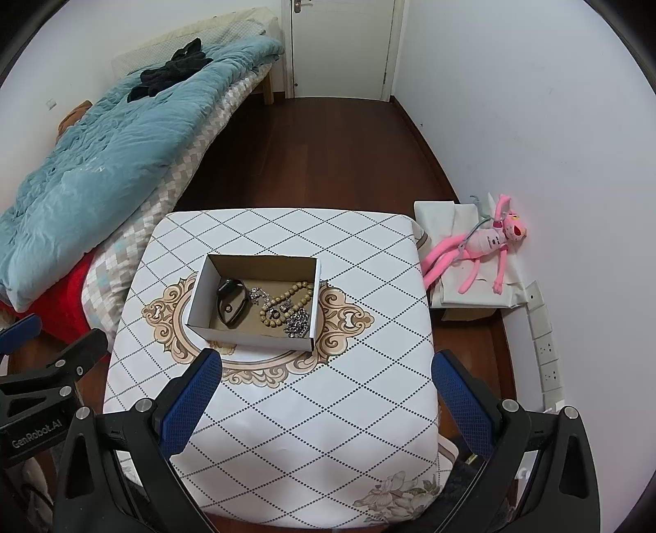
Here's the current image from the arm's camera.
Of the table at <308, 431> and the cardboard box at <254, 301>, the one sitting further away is the cardboard box.
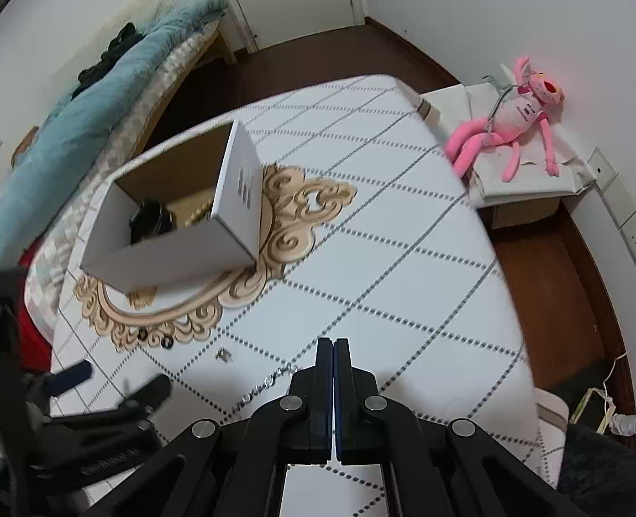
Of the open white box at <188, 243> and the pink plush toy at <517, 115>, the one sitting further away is the pink plush toy.
